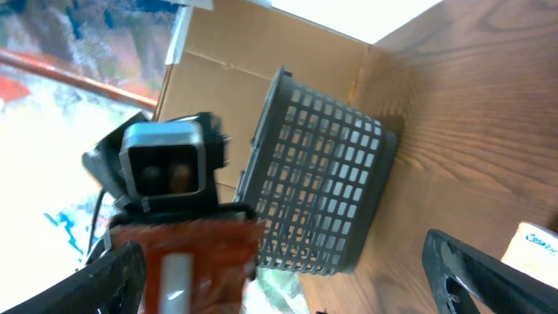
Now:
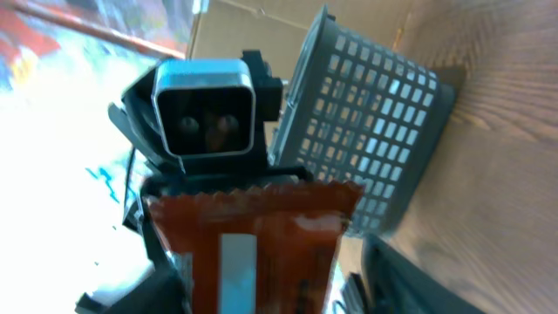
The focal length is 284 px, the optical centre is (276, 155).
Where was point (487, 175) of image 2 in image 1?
[424, 210]
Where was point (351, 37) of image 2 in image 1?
[306, 91]
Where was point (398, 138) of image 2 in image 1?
[351, 178]
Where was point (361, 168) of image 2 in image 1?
[319, 207]
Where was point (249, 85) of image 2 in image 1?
[200, 142]
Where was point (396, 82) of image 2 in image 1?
[346, 129]
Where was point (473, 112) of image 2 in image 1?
[411, 155]
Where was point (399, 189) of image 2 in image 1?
[356, 226]
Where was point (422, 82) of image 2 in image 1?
[368, 129]
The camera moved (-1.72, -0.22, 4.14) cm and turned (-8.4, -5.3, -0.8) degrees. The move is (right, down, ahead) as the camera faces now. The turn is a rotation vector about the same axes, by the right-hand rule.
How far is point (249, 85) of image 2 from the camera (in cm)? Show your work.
Match in image 1: (200, 142)
Lens distortion: small
Corrected for the turn = (200, 142) rotated by (8.4, 5.3, 0.8) degrees = (227, 99)
Parallax in x = 227 − 249 = -22 px
Pixels from centre = 227 − 276 = -49 px
Depth = (focal length × move right − pixels from centre × move ahead) ÷ parallax = (284 × (-1.72) − (-49) × 4.14) ÷ (-22) = (-488.48 − (-202.86)) ÷ (-22) = -285.62 ÷ (-22) = 13.0 cm
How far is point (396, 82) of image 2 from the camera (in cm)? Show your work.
Match in image 1: (346, 129)
Lens distortion: small
Corrected for the turn = (346, 129) rotated by (8.4, 5.3, 0.8) degrees = (377, 86)
Parallax in x = 377 − 396 = -19 px
Pixels from centre = 377 − 276 = 101 px
Depth = (focal length × move right − pixels from centre × move ahead) ÷ parallax = (284 × (-1.72) − 101 × 4.14) ÷ (-19) = (-488.48 − 418.14) ÷ (-19) = -906.62 ÷ (-19) = 47.7 cm
